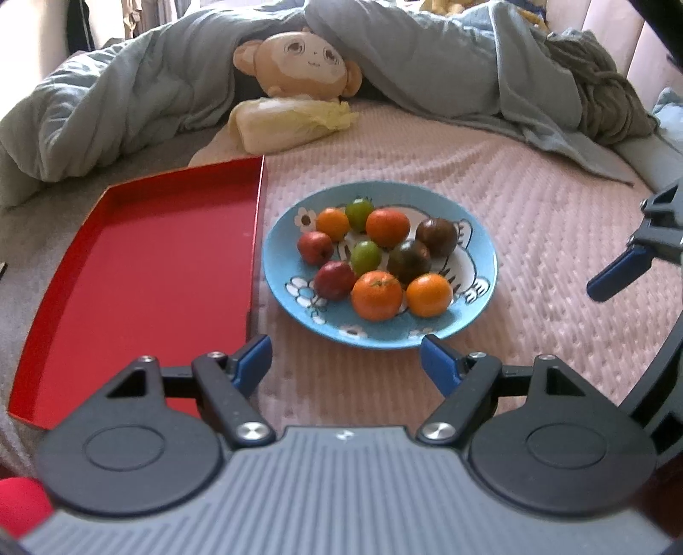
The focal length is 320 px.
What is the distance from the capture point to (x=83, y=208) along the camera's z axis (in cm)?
37.8

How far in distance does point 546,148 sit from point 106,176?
769 mm

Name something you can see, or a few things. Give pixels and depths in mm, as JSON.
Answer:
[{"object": "rectangular red tray", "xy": [141, 273], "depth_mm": 276}, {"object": "pink quilted bed cover", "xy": [534, 239], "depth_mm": 301}]

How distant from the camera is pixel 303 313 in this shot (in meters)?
0.228

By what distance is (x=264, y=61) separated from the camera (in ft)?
1.479

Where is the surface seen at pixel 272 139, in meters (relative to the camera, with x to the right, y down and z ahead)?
(-0.104, -0.175, 0.416)

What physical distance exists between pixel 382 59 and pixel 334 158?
0.263 meters

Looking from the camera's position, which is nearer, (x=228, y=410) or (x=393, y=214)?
(x=228, y=410)

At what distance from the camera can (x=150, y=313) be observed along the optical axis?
0.243 m

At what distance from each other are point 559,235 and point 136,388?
39.0 cm

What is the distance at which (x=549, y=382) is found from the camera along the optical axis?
7.4cm

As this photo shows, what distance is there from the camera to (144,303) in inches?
9.88

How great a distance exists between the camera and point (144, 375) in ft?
0.242

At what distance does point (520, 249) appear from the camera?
11.51 inches

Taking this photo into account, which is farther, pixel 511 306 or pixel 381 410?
pixel 511 306

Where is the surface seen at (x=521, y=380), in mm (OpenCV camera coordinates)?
(54, 36, 83)

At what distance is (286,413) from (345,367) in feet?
0.177
